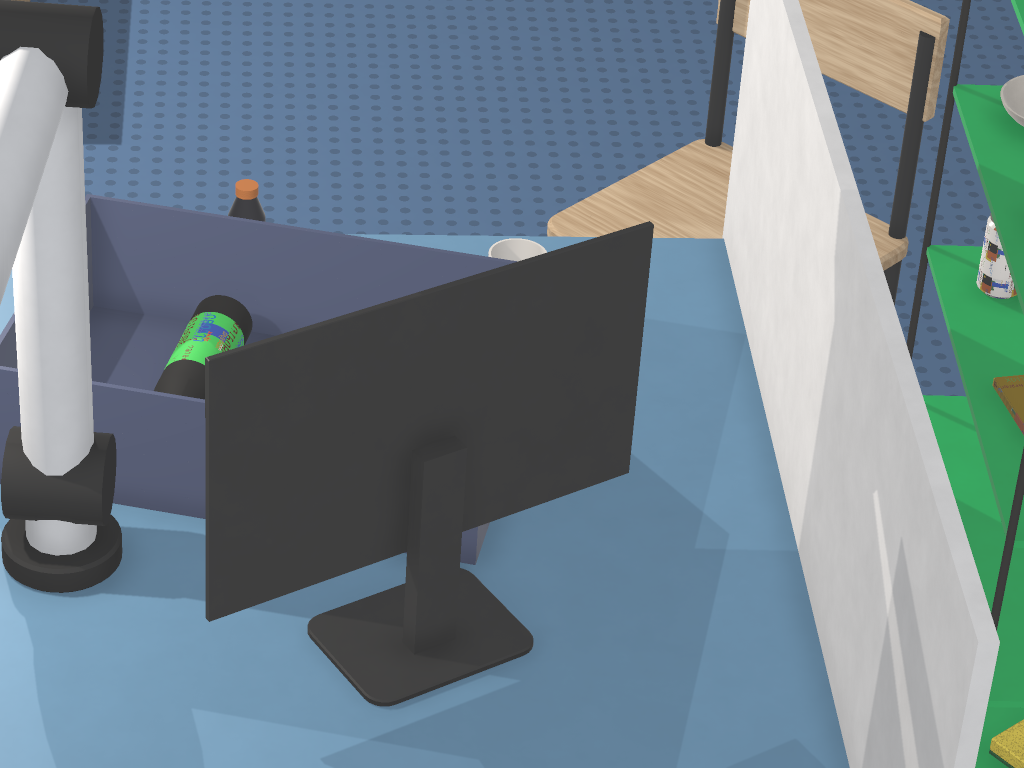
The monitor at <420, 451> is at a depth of three hundred twenty centimetres.
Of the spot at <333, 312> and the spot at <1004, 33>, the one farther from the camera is the spot at <1004, 33>.
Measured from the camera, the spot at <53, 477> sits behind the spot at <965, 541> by fifty-four centimetres.
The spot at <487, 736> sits three hundred twenty-five centimetres from the camera.
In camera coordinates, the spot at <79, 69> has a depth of three hundred one centimetres.
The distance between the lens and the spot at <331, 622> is three hundred thirty-eight centimetres.
